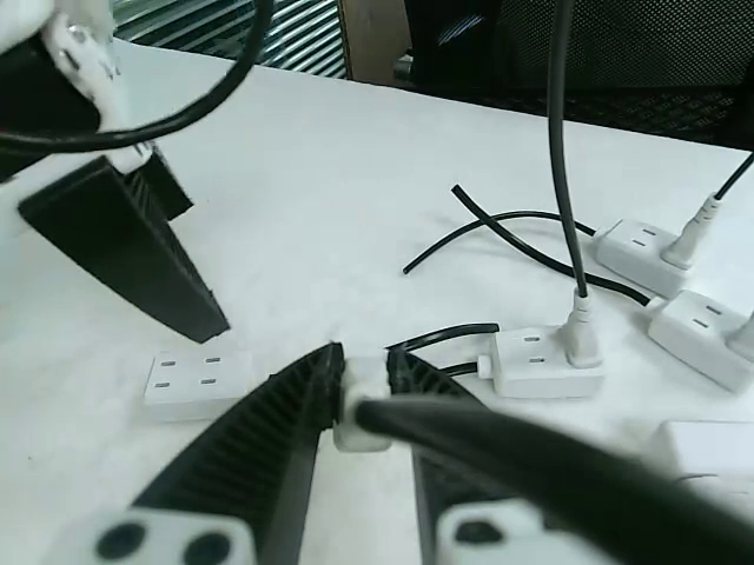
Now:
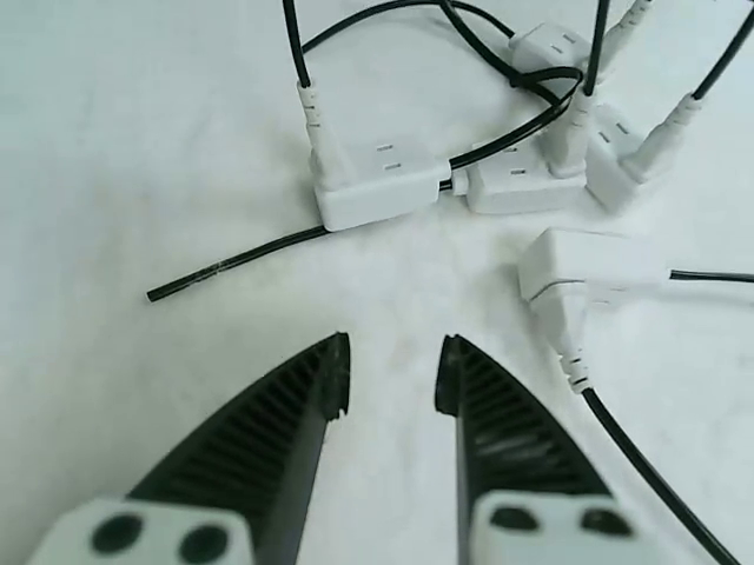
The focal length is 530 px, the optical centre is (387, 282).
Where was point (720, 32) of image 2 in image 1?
out of view
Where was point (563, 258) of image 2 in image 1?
[687, 452]
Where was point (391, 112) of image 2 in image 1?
[494, 312]
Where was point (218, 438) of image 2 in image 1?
on the gripper
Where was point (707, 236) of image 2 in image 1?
out of view
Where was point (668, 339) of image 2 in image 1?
out of view
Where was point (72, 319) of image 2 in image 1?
hidden
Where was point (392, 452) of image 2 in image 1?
out of view
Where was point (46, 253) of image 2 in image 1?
hidden
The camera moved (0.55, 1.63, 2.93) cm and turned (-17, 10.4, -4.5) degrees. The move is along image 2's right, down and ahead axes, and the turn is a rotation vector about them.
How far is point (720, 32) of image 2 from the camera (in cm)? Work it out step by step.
Same point in image 1: out of view, so can't triangulate
Depth ≈ 34.2 cm
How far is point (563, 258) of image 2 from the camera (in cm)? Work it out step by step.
Same point in image 1: (687, 452)
Lens distortion: small
With the camera's turn undone = (687, 452) rotated by (17, -10.4, 4.5) degrees = (553, 299)
Disparity in y = 299 - 258 = 41 px
Pixels from centre = 299 - 282 = 17 px
Depth = (focal length × move down - pixels from centre × move ahead) / disparity = (530 × 1.63 - 17 × 2.93) / 41 = (863.9 - 49.81) / 41 = 814.09 / 41 = 19.9 cm
